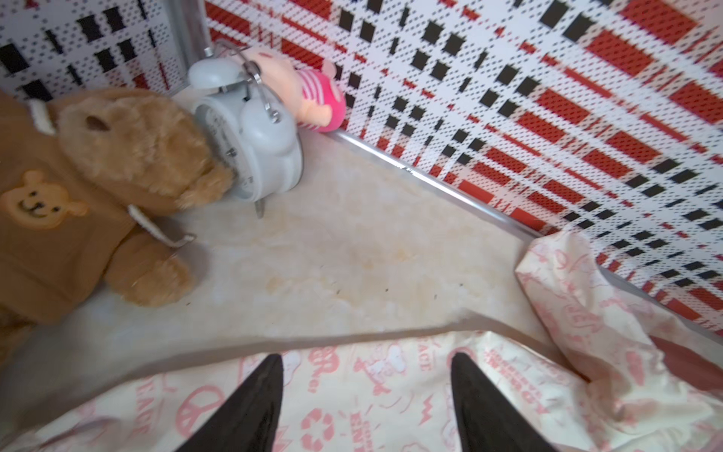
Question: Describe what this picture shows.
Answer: A brown teddy bear, a pale twin-bell alarm clock and a pink toy sit near a white perforated panel, with a pink-patterned cloth in front and two dark gripper fingers at the bottom edge.

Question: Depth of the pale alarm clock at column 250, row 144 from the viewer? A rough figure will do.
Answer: About 9 inches.

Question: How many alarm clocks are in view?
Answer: There is one alarm clock.

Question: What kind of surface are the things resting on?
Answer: A smooth beige surface

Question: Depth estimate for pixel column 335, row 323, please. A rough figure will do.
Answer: About 11 inches.

